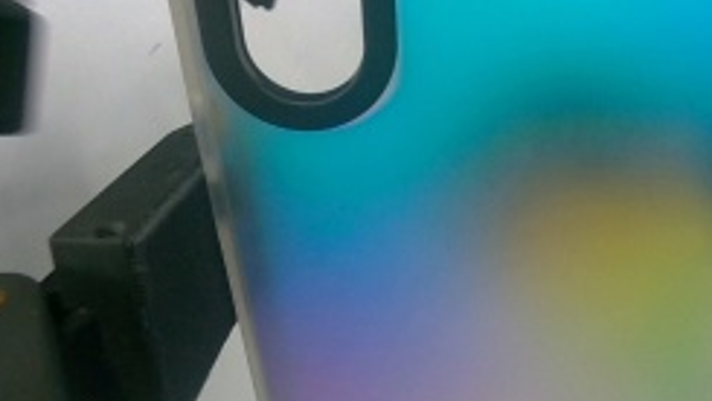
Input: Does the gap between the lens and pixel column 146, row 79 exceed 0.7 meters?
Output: no
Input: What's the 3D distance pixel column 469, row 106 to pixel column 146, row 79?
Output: around 0.300 meters
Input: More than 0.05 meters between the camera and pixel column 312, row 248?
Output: yes
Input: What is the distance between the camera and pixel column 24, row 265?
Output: around 0.289 meters
